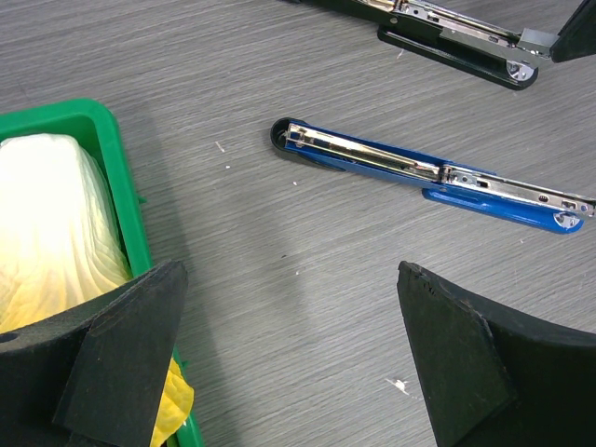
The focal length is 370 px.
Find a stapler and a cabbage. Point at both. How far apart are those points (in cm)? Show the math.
Stapler: pixel (448, 182), depth ≈ 28.9 cm
Cabbage: pixel (62, 260), depth ≈ 20.0 cm
Difference across the image ≈ 25.5 cm
Depth difference = 28.9 - 20.0 = 8.9 cm
Straight-line distance = √(difference across the image² + depth difference²) = √(25.5² + 8.9²) = 27.0 cm
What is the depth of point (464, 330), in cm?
9.2
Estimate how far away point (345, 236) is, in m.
0.302
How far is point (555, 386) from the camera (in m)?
0.061
